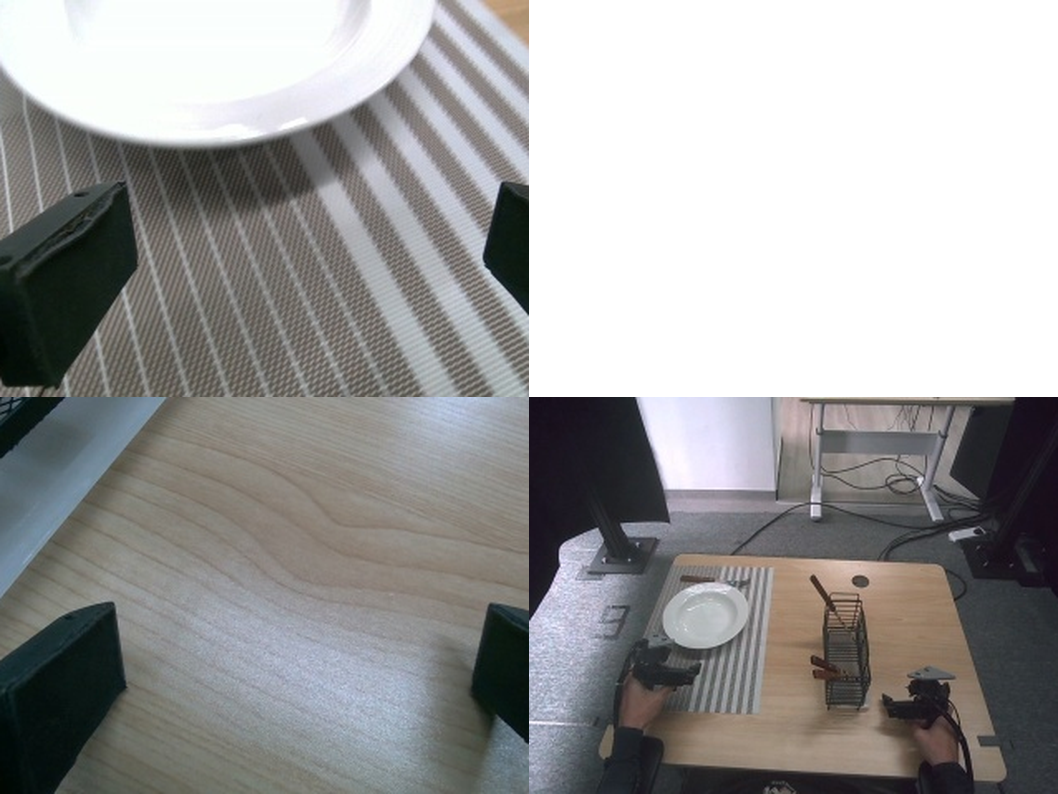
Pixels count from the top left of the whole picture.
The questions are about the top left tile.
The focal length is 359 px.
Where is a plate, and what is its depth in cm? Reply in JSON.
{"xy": [210, 67], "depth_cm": 18.6}
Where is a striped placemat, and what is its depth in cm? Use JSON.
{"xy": [293, 280], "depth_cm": 14.2}
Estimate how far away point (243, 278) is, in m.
0.142
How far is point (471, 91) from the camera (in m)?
0.187
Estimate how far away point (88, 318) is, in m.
0.068
